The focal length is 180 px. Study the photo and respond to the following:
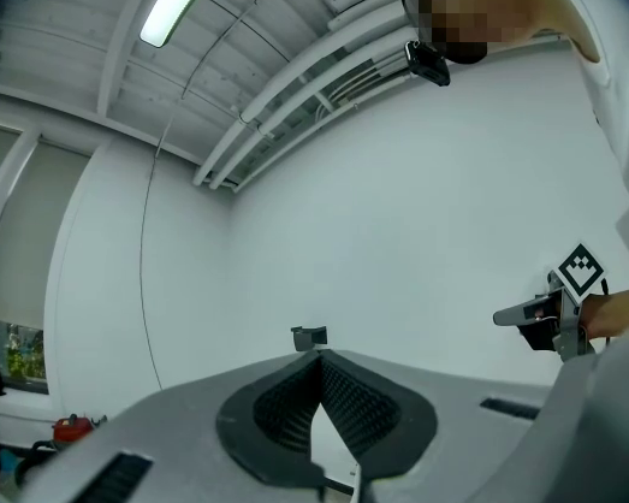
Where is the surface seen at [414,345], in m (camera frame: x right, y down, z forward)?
(0.424, 0.398, 0.656)

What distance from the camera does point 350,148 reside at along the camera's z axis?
1132 mm

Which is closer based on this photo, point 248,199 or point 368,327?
point 368,327

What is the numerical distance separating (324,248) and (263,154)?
1.54 meters

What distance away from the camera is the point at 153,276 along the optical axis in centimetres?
123.3

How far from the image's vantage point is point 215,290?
1.63 meters

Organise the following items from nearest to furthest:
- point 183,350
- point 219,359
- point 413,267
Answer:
point 413,267 < point 183,350 < point 219,359

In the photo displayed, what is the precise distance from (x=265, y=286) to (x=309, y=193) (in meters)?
0.77

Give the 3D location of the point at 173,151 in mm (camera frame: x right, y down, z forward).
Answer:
(-1448, -1054, 1475)

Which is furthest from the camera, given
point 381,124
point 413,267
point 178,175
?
point 178,175

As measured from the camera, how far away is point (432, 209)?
2.430ft

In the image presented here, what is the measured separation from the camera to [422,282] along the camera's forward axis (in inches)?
27.73

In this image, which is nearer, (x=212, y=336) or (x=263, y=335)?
(x=263, y=335)

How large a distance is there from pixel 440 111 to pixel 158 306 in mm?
2429

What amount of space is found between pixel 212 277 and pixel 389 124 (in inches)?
76.26

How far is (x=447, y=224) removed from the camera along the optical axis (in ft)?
2.25

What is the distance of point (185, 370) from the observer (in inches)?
46.37

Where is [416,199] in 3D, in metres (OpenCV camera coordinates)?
(0.493, -0.257, 0.798)

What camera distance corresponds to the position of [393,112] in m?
0.98

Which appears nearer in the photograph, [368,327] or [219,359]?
[368,327]

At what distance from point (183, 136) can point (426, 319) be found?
2551 millimetres

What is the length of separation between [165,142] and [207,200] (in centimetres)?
75.8

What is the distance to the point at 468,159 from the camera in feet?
2.18
